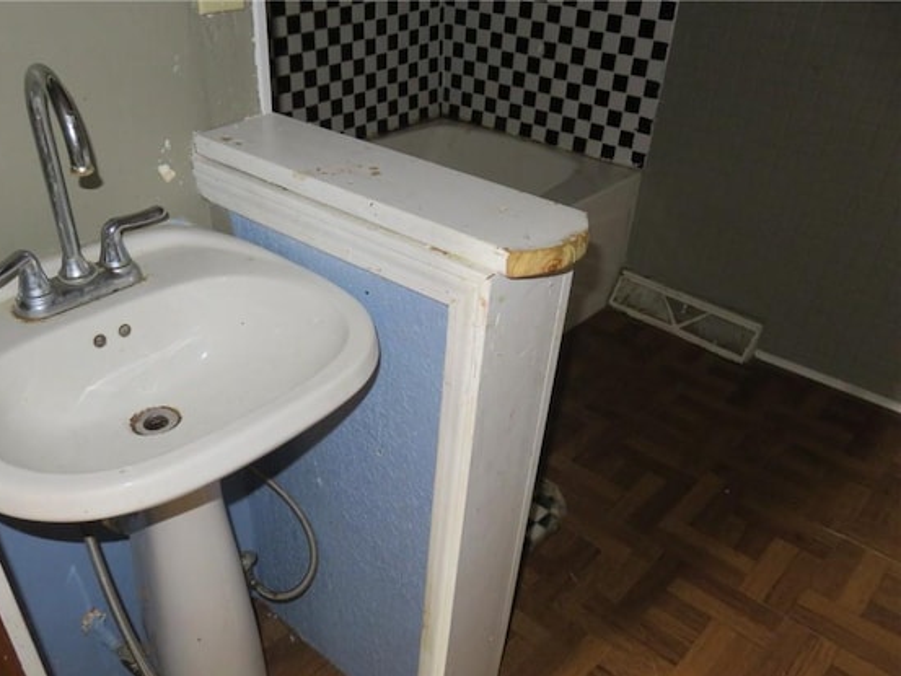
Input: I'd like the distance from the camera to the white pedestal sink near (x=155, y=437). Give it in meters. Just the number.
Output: 1.630
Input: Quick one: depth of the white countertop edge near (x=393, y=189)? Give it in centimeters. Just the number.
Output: 167.7
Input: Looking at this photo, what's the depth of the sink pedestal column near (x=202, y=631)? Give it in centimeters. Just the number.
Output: 188.7
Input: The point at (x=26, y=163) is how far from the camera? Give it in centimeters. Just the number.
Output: 169.1
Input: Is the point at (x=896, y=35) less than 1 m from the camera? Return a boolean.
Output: false
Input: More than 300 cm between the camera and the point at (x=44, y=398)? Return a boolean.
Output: false
